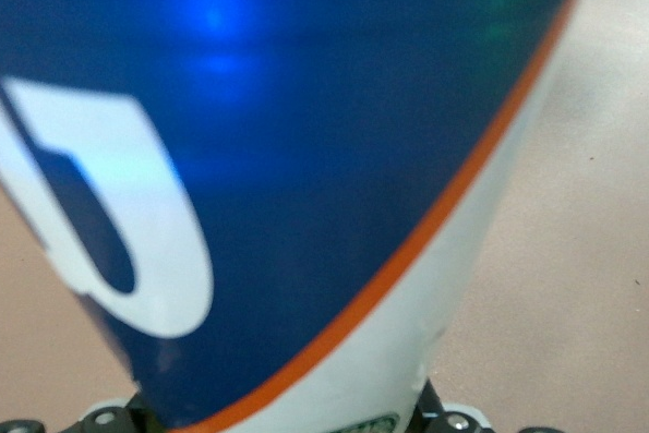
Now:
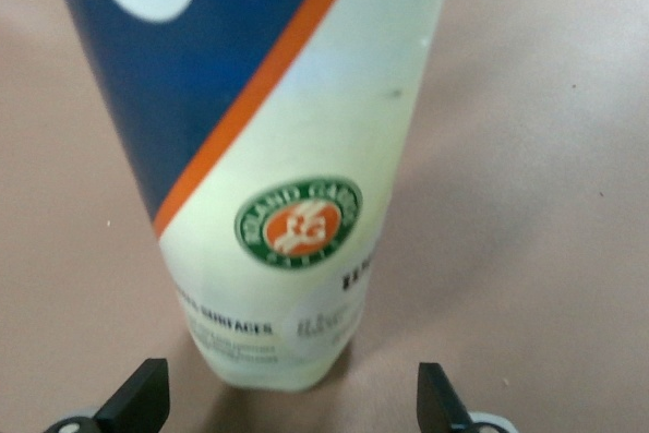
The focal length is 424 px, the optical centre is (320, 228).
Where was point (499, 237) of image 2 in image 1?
[531, 338]
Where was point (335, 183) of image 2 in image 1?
[369, 422]
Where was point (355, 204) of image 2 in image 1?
[391, 424]
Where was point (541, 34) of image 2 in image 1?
[552, 103]
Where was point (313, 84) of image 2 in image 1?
[347, 366]
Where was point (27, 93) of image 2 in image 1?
hidden
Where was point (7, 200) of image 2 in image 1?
[14, 312]
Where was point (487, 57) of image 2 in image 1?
hidden
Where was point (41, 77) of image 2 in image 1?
hidden
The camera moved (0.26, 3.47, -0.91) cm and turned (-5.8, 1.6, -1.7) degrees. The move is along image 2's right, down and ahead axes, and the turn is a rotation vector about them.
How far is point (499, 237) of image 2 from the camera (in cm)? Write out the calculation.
In image 1: (531, 338)
Lens distortion: small
Corrected for the turn = (531, 338) rotated by (5.8, -1.6, 1.7) degrees = (510, 298)
Shift in y = 298 - 237 = 61 px
Pixels from centre = 298 - 228 = 70 px
Depth = (focal length * move down - pixels from centre * move ahead) / shift = (424 * 3.47 - 70 * (-0.91)) / 61 = (1471.28 - (-63.7)) / 61 = 1534.98 / 61 = 25.2 cm
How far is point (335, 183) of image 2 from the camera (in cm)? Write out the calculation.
In image 1: (369, 422)
Lens distortion: small
Corrected for the turn = (369, 422) rotated by (5.8, -1.6, 1.7) degrees = (350, 373)
Shift in y = 373 - 183 = 190 px
Pixels from centre = 373 - 228 = 145 px
Depth = (focal length * move down - pixels from centre * move ahead) / shift = (424 * 3.47 - 145 * (-0.91)) / 190 = (1471.28 - (-131.95)) / 190 = 1603.23 / 190 = 8.4 cm
